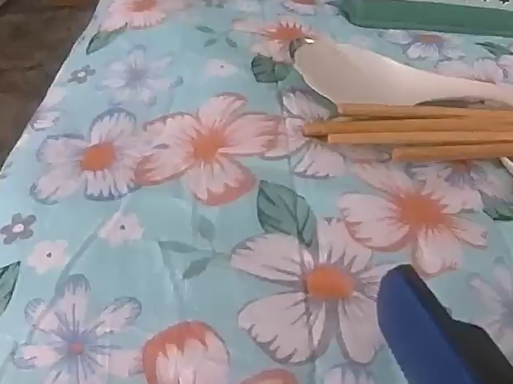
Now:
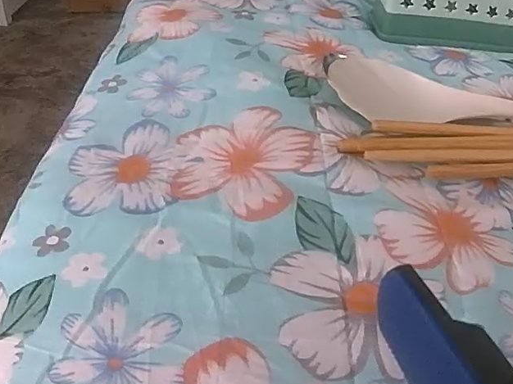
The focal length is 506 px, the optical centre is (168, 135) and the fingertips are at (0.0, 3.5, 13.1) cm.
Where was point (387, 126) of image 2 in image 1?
[354, 109]
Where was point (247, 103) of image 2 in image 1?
[214, 90]
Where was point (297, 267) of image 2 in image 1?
[257, 250]
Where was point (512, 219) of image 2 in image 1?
[483, 200]
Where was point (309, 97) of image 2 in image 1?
[276, 82]
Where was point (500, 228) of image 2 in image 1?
[470, 210]
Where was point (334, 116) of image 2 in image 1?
[302, 101]
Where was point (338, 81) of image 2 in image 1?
[305, 66]
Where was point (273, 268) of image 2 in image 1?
[233, 252]
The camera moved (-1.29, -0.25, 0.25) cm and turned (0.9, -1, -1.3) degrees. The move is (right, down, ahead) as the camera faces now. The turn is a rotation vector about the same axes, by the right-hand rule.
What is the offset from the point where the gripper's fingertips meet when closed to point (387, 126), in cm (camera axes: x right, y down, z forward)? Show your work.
Same point in image 1: (354, 109)
Lens distortion: too large to triangulate
Depth: about 23.8 cm
Right of the camera: about 11.0 cm
Down from the camera: about -0.4 cm
Offset = (right, down, depth) - fingertips = (11.0, -0.4, 23.8) - (0.0, 3.5, 13.1) = (11.0, -3.9, 10.7) cm
Between the fingers? no
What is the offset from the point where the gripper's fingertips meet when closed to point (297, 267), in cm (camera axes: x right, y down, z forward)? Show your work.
Same point in image 1: (257, 250)
Lens distortion: too large to triangulate
Depth: about 18.6 cm
Right of the camera: about 5.0 cm
Down from the camera: about 5.1 cm
Offset = (right, down, depth) - fingertips = (5.0, 5.1, 18.6) - (0.0, 3.5, 13.1) = (5.0, 1.6, 5.5) cm
Between the fingers? no
